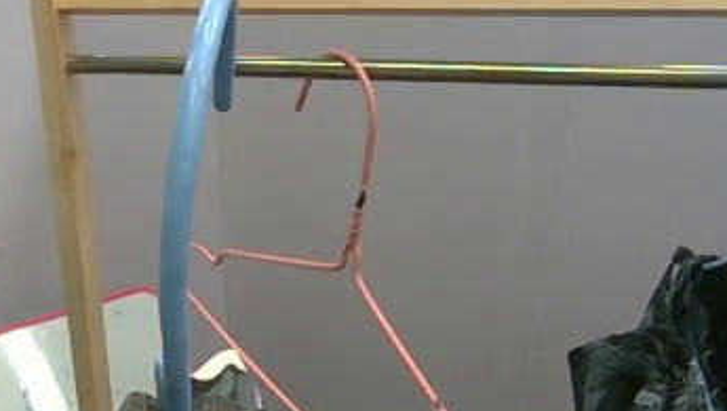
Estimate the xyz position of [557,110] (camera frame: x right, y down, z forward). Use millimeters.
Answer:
(157, -76, 802)

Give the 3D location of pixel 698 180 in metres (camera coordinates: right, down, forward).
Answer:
(0.251, -0.016, 0.744)

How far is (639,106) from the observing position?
2.491 ft

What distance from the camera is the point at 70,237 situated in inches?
18.63

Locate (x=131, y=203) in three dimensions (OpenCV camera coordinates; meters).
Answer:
(-0.256, -0.002, 0.988)

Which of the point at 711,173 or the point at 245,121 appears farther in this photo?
the point at 245,121

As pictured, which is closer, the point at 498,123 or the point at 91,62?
the point at 91,62

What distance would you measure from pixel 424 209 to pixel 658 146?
9.08 inches

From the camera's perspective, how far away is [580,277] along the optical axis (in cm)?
82.1

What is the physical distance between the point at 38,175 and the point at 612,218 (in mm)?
540

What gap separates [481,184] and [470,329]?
147mm

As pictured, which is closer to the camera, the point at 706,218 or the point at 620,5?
the point at 620,5

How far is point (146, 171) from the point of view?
995mm

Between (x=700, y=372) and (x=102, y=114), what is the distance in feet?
2.08

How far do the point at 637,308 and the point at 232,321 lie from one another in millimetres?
516

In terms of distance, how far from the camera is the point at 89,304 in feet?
1.60

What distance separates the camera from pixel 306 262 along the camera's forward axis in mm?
995

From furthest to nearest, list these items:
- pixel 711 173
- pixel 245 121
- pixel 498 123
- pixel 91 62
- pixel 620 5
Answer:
pixel 245 121, pixel 498 123, pixel 711 173, pixel 91 62, pixel 620 5

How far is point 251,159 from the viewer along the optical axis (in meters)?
1.04

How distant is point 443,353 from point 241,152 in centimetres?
32.4

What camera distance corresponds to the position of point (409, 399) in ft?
3.21

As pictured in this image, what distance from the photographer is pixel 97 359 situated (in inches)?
19.66

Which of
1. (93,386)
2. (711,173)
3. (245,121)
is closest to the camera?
(93,386)
